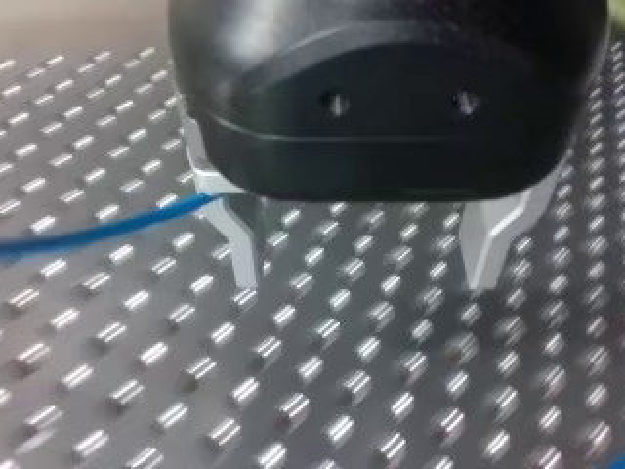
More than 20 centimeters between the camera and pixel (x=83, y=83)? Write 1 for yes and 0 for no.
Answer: 1
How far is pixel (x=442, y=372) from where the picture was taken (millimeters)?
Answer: 179 millimeters.
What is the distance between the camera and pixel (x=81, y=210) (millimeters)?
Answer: 203 millimeters.
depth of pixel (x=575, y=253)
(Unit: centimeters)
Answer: 23 centimeters.
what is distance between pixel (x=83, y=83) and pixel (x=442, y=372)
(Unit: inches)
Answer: 7 inches.
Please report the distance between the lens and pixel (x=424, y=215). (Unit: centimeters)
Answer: 23 centimeters.
